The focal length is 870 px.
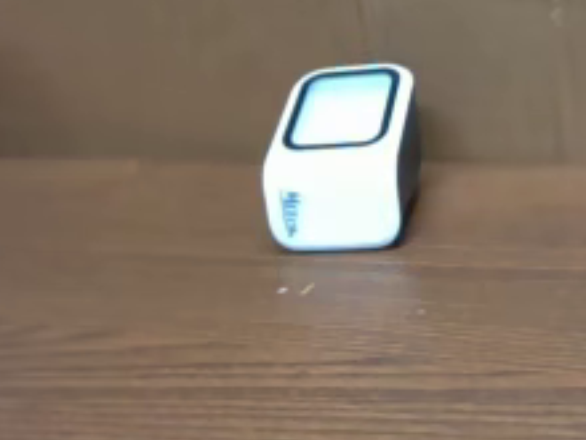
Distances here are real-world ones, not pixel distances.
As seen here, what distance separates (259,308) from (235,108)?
0.279 metres

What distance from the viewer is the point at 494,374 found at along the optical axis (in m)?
0.416

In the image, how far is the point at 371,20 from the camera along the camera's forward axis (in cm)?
65.6

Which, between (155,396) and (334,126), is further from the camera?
(334,126)

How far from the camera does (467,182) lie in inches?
24.67

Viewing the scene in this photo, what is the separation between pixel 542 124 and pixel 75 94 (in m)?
0.447

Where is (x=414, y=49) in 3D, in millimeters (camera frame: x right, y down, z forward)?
(93, -130, 649)

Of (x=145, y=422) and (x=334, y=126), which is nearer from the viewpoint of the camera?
(x=145, y=422)

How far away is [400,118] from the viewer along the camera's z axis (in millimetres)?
562

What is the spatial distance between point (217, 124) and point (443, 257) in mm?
314

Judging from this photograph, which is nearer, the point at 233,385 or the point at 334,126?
the point at 233,385

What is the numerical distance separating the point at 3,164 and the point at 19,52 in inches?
4.33

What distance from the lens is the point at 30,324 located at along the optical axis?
573mm

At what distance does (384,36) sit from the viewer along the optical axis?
0.656 meters

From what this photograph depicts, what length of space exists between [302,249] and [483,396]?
202mm

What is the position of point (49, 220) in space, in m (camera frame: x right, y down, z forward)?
(-0.186, -0.001, 0.727)

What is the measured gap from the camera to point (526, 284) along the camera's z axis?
1.589 feet

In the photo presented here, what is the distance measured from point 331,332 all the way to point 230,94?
0.330 metres

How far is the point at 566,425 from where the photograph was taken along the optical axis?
370 mm

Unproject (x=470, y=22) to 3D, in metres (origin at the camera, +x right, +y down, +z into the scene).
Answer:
(0.130, -0.144, 0.616)

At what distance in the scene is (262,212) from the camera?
0.657 m
